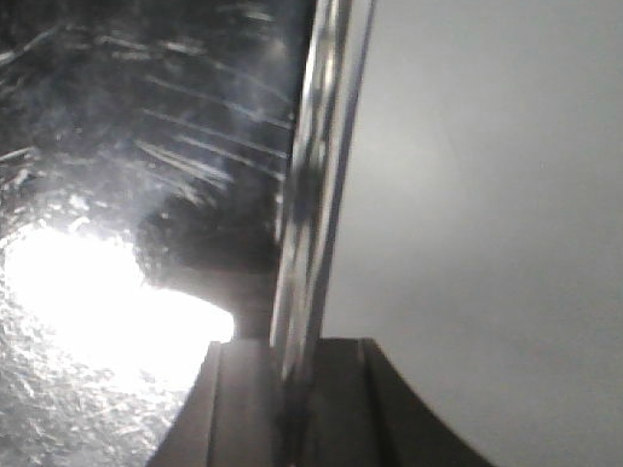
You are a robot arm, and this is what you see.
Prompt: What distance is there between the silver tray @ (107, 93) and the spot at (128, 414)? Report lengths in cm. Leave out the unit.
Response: 8.1

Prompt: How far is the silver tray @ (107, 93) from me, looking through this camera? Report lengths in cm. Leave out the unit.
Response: 14.8

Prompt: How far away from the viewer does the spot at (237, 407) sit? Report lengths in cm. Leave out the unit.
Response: 8.8

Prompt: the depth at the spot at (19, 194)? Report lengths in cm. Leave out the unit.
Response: 14.8

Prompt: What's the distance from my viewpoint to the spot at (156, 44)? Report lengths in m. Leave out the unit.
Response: 0.146

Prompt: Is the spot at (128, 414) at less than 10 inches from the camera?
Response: yep

